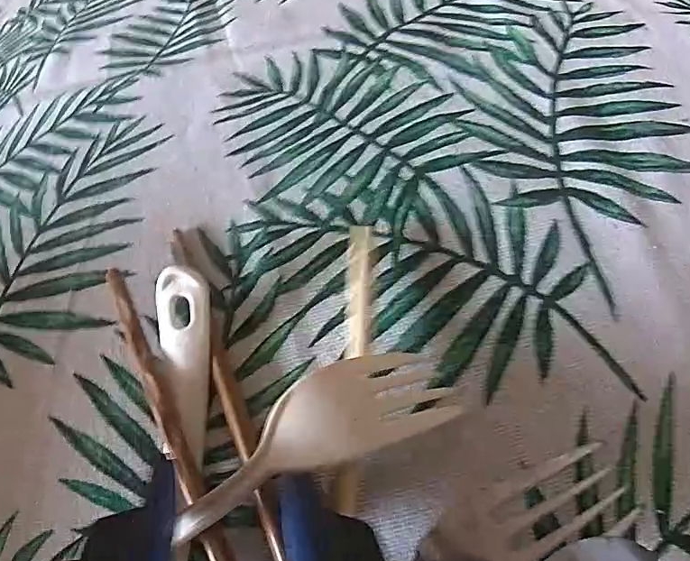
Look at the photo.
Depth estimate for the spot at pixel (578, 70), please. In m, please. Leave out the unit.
0.187

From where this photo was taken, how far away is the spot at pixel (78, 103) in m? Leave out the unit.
0.238

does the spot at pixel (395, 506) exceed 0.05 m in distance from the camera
yes

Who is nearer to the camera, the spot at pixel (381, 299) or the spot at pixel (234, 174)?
spot at pixel (381, 299)

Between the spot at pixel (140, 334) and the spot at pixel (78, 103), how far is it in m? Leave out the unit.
0.148

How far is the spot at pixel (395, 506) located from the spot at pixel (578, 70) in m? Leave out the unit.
0.166

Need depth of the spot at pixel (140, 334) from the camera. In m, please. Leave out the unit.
0.157

